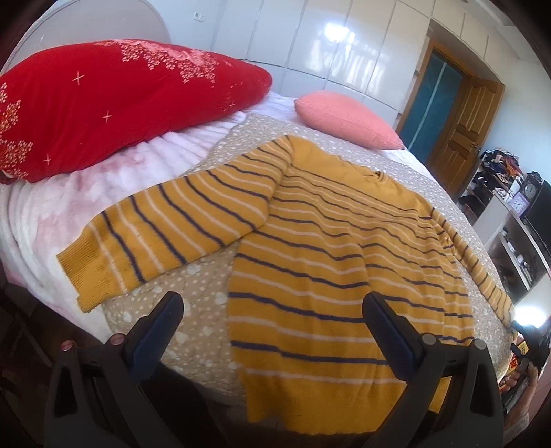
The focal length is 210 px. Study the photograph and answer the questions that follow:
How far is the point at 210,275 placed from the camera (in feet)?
0.594

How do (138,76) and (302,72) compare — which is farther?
(302,72)

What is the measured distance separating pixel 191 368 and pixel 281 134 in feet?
1.672

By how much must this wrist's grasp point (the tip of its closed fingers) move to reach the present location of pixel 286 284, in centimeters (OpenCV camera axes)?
(1.3, 1.5, 5.7)

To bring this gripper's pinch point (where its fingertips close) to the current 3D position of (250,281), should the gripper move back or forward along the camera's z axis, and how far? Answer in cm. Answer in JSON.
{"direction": "forward", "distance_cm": 4.9}

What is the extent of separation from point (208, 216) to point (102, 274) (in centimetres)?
12.9

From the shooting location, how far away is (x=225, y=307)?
16.7 centimetres

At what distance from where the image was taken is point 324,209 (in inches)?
11.86

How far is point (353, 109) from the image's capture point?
1.829 feet

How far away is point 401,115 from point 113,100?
2887 mm

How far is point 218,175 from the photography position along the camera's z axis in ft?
0.930

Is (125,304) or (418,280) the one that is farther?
(418,280)

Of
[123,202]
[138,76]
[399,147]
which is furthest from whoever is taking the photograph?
[399,147]

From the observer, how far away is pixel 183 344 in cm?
15.2

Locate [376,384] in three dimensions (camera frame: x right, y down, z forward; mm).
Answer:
(92, 139, 134)

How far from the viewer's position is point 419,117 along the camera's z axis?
6.904 ft

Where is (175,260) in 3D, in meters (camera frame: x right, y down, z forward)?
(-0.086, 0.028, 0.173)

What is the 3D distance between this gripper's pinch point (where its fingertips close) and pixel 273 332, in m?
0.052

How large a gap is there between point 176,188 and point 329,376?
258 mm

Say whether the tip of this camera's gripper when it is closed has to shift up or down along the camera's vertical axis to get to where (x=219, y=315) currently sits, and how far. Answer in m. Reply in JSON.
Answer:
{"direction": "down", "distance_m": 0.038}

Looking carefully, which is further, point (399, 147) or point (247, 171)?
point (399, 147)

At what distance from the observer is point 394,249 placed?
0.866 ft

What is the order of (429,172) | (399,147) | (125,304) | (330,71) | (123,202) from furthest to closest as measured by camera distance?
(429,172), (330,71), (399,147), (123,202), (125,304)

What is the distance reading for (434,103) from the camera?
1877 millimetres

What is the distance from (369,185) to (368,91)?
183.0 cm

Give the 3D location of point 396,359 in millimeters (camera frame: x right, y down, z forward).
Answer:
(50, 53, 63)

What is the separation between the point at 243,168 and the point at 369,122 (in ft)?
1.634
